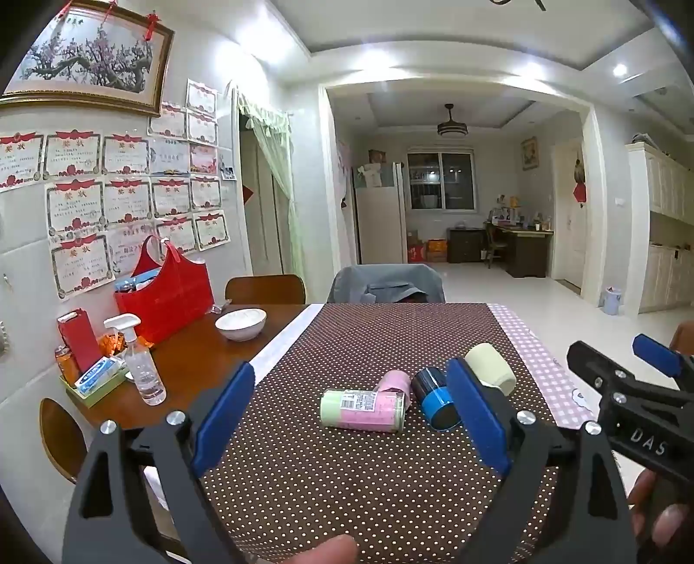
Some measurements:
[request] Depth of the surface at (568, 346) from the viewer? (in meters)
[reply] Approximately 1.62 meters
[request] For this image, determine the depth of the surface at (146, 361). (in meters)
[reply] Approximately 0.46 meters
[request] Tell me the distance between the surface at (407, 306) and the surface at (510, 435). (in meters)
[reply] Approximately 0.88 meters
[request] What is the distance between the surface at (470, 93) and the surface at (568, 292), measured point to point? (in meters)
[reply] Approximately 2.98 meters
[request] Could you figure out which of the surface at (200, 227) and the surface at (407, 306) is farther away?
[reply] The surface at (200, 227)
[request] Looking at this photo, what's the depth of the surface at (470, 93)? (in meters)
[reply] Approximately 2.58 meters
